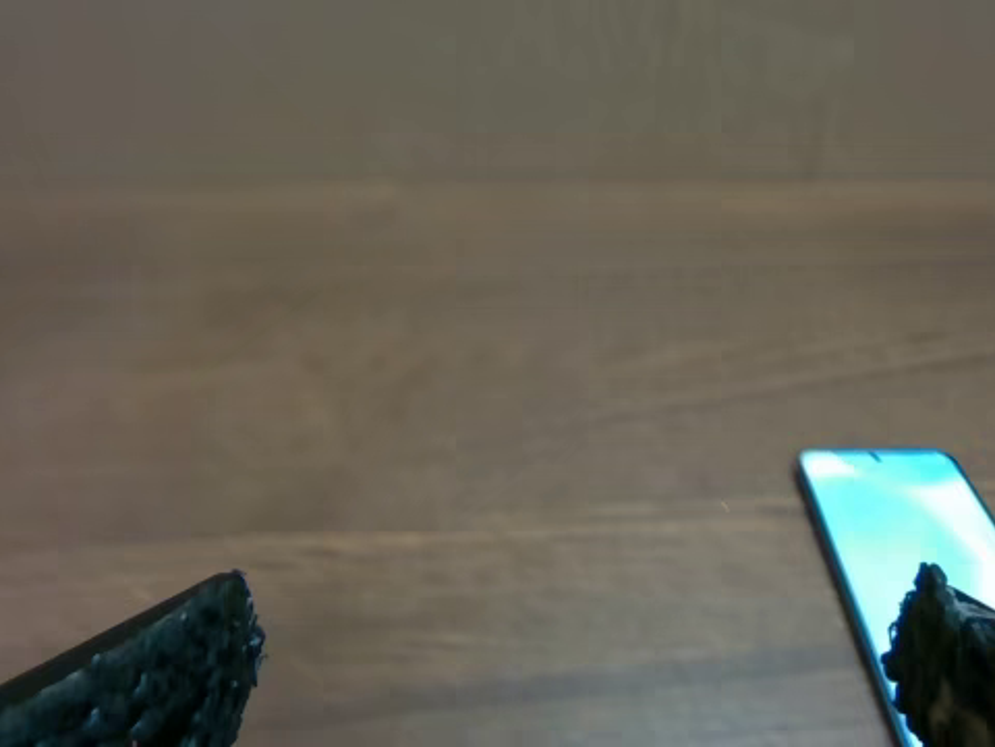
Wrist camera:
The lateral offset of the phone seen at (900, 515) from the gripper fingertips is 132mm to the right.
Looking down the gripper's axis, the fingertips are behind the phone by 158mm.
